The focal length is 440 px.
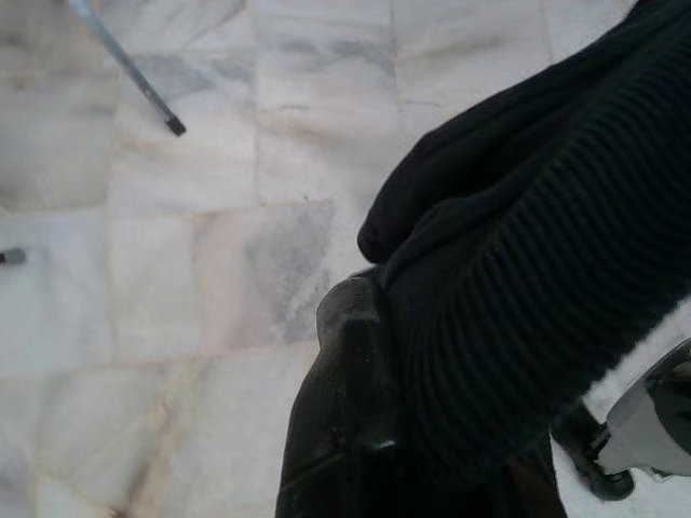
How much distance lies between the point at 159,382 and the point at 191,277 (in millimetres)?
177

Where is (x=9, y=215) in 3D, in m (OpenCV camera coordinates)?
(-0.616, -0.081, 0.787)

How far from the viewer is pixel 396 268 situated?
86 mm

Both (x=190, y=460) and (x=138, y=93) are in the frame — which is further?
(x=138, y=93)

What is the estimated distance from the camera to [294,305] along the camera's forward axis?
28.97 inches

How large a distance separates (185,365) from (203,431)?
107mm

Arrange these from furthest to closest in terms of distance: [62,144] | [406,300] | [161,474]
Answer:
[62,144]
[161,474]
[406,300]

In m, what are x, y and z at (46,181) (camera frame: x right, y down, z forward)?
(-0.560, -0.145, 0.804)

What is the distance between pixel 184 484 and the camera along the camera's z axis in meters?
0.656

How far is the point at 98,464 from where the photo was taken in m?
0.664

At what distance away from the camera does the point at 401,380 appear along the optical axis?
0.201ft

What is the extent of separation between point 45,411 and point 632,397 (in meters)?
0.806

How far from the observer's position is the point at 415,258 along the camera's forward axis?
0.079m

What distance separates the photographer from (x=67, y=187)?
2.627ft

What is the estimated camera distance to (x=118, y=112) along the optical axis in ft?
2.758

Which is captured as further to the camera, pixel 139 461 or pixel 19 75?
pixel 19 75

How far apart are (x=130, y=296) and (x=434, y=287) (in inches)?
30.48

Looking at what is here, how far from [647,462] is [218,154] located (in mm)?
775

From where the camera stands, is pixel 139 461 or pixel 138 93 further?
pixel 138 93

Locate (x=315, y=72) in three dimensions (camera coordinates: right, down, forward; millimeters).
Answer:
(-66, -375, 873)

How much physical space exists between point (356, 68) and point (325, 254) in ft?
1.304

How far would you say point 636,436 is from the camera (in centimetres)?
42.7

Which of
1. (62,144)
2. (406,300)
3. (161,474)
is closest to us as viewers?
(406,300)
